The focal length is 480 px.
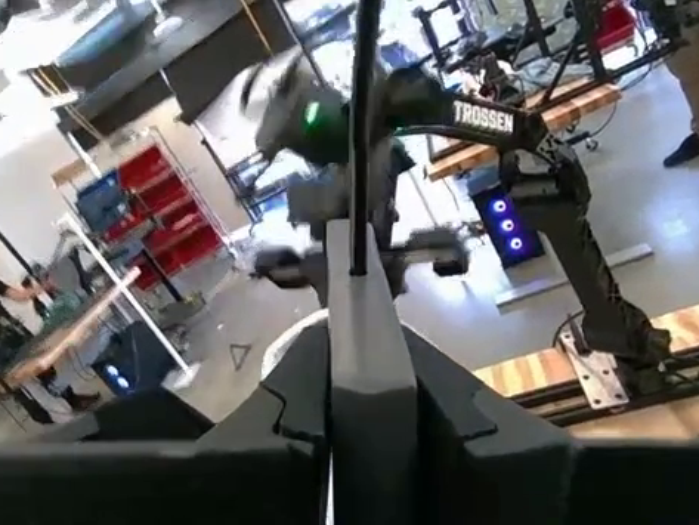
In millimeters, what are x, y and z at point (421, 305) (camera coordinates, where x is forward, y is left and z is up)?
(3017, -442, -267)

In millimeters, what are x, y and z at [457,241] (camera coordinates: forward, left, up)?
(371, -81, 16)

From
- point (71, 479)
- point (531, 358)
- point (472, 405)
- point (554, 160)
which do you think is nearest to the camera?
point (71, 479)

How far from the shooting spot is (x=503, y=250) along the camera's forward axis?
2808 mm

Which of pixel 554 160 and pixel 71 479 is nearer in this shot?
pixel 71 479

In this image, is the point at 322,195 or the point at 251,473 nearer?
the point at 251,473

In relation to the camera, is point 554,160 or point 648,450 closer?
point 648,450

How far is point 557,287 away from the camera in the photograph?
2.527 meters

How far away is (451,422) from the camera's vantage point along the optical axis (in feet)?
0.213

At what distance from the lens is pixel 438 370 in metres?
0.081

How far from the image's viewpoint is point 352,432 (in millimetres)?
70

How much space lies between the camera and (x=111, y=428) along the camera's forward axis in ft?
1.490

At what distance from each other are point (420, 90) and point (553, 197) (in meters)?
0.240

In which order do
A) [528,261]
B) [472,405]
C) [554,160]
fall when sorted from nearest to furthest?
[472,405], [554,160], [528,261]

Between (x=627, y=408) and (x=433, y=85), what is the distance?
591 millimetres

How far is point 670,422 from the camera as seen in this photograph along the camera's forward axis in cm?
70.4

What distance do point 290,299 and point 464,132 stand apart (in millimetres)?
3552

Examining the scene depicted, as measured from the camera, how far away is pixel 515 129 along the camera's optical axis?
1.807 feet

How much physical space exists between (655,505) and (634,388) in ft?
2.717

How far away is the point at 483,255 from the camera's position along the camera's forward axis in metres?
3.172

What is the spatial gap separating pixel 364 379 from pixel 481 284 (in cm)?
292.4

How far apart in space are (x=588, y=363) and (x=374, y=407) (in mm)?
872

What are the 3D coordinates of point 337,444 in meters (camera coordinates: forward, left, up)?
(0.070, 0.002, -0.027)
